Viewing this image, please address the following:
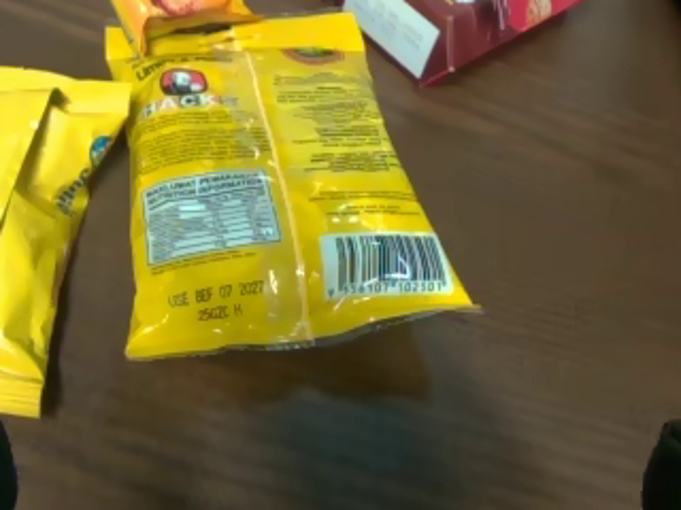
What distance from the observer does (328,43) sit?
0.997ft

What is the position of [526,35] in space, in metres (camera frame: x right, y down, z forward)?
(0.102, -0.121, 0.373)

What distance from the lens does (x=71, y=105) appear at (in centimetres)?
23.7

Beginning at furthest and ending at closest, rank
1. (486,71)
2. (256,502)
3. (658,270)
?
1. (486,71)
2. (658,270)
3. (256,502)

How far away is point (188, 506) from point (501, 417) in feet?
0.352

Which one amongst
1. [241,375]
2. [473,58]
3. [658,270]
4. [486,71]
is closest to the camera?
[241,375]

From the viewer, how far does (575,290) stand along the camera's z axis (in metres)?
0.280

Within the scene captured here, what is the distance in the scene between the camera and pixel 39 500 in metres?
0.192

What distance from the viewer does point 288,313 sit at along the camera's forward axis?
8.46 inches

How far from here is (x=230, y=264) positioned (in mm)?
213

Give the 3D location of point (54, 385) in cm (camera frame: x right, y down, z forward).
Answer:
(-8.7, 4.0, 21.0)

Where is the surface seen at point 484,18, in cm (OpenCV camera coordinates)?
(6.5, -10.8, 31.0)

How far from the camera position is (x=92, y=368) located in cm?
21.6

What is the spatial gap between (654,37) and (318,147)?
0.268 m

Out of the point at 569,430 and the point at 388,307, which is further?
the point at 569,430

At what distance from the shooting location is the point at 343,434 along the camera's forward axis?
224 mm

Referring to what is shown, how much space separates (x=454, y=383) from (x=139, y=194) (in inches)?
4.94

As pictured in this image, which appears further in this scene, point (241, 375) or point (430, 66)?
point (430, 66)

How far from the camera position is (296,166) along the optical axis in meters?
0.238

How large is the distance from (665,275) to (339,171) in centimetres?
15.4

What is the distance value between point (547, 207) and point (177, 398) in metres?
0.177

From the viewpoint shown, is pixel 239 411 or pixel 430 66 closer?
pixel 239 411

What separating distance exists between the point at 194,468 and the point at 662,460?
146 mm
